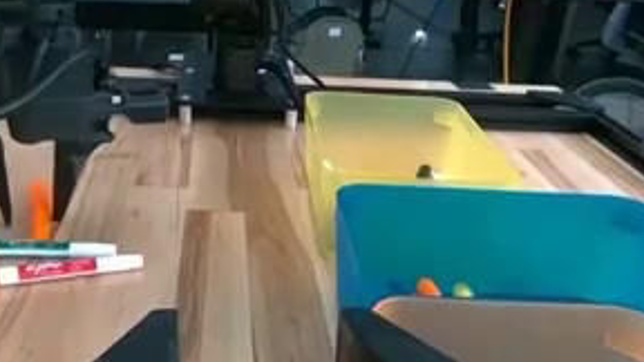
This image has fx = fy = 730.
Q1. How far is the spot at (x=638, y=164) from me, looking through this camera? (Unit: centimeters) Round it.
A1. The camera is separated from the spot at (x=638, y=164) by 73 centimeters.

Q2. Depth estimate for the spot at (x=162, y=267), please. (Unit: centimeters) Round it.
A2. From the viewpoint of this photo, the spot at (x=162, y=267) is 46 centimeters away.

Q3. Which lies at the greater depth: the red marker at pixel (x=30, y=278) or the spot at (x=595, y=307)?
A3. Out of the red marker at pixel (x=30, y=278) and the spot at (x=595, y=307), the one further from the camera is the red marker at pixel (x=30, y=278).

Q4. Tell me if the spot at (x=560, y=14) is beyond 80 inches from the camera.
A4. yes

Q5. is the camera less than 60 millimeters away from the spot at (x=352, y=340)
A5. no

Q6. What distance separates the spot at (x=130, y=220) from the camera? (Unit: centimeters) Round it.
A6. Measured from the camera, the spot at (x=130, y=220) is 52 centimeters away.

